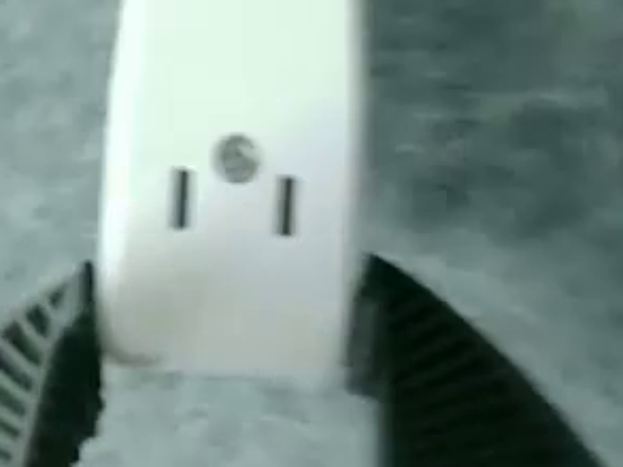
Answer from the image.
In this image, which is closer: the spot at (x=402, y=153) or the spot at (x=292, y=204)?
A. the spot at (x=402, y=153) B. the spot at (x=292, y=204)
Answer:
B
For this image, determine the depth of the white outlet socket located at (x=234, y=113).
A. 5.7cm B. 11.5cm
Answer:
B
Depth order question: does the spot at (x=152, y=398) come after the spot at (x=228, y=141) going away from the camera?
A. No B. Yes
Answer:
B
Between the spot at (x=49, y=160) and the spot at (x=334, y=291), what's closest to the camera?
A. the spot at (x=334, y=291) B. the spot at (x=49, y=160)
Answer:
A
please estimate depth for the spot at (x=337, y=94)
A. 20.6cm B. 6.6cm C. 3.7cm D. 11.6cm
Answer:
D
